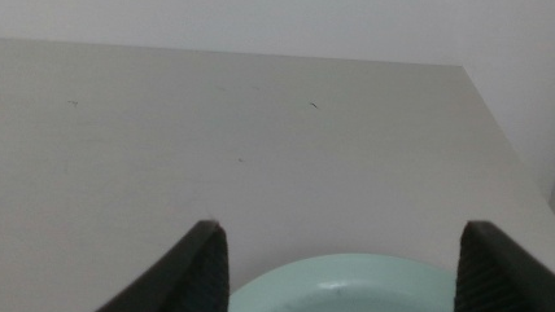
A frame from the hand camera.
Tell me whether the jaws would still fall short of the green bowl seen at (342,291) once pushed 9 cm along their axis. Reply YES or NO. YES.
